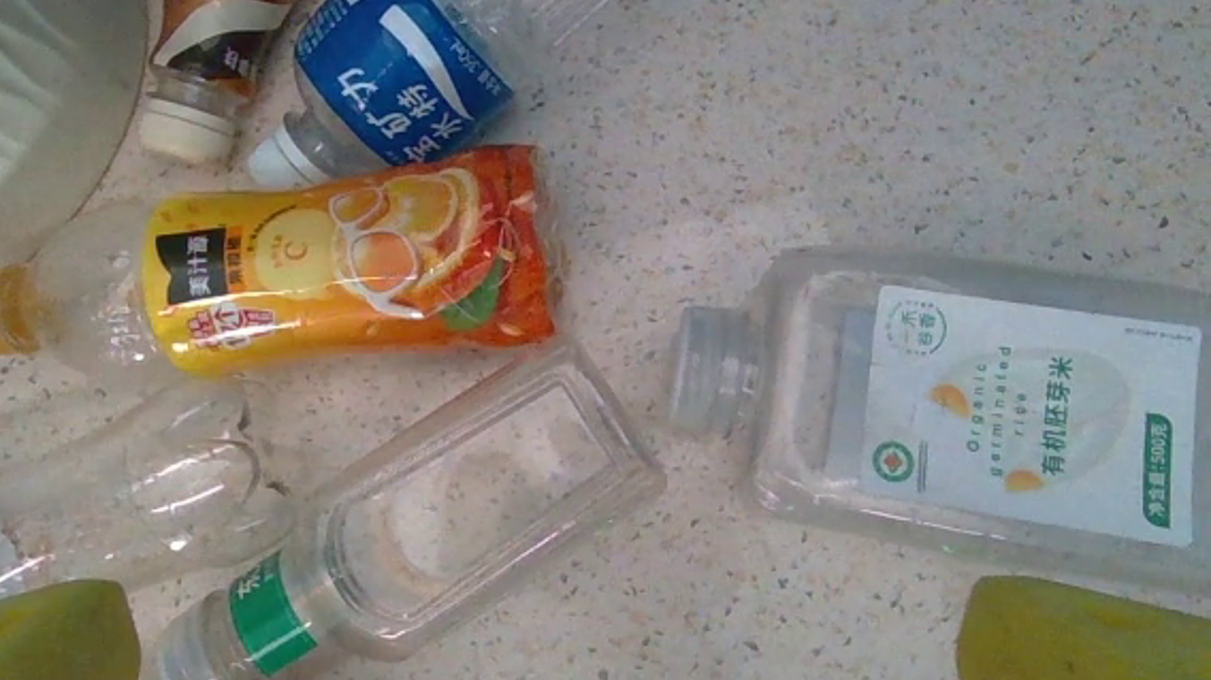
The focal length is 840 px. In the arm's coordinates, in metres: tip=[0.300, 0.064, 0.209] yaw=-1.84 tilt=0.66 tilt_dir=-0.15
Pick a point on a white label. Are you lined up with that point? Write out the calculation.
White label: pixel (1037, 414)
Spot straight below the gripper: (592, 535)
Offset right in the picture ≈ 0.124 m
Offset up in the picture ≈ 0.032 m
Picture right, in the arm's axes = (cos(yaw), sin(yaw)) = (cos(-1.84), sin(-1.84)) = (-0.266, -0.964)
Picture up, in the arm's axes = (-sin(yaw), cos(yaw)) = (0.964, -0.266)
Move = offset right · picture right + offset up · picture up = 0.124 · (-0.266, -0.964) + 0.032 · (0.964, -0.266) = (-0.002, -0.128) m
Target = tip + move = (0.300, 0.064) + (-0.002, -0.128) = (0.298, -0.064) m
Length of the move = √((-0.002)² + (-0.128)²) = 0.128 m
Lined up (within 0.02 m)? 0.128 ≥ 0.02, so no
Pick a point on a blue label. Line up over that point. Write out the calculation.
Blue label: pixel (384, 56)
Spot straight below the gripper: (592, 535)
Offset right in the picture ≈ -0.060 m
Offset up in the picture ≈ 0.145 m
Picture right, in the arm's axes = (cos(yaw), sin(yaw)) = (cos(-1.84), sin(-1.84)) = (-0.266, -0.964)
Picture up, in the arm's axes = (-sin(yaw), cos(yaw)) = (0.964, -0.266)
Move = offset right · picture right + offset up · picture up = -0.060 · (-0.266, -0.964) + 0.145 · (0.964, -0.266) = (0.156, 0.019) m
Target = tip + move = (0.300, 0.064) + (0.156, 0.019) = (0.456, 0.083) m
Length of the move = √(0.156² + 0.019²) = 0.157 m
Already lined up (within 0.02 m)? 0.157 ≥ 0.02, so no
